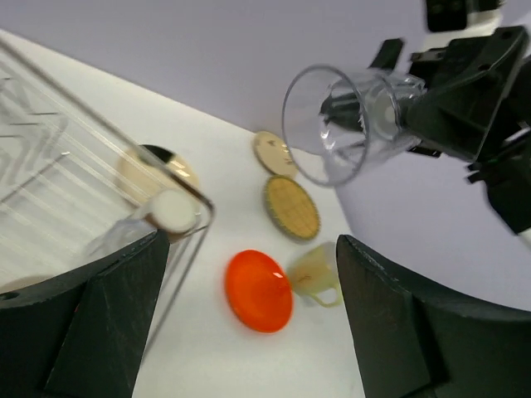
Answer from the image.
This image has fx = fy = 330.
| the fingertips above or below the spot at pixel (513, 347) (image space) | Above |
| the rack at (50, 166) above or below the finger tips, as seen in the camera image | Above |
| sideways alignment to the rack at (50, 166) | Left by 0.30 m |
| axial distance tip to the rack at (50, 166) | 0.24 m |
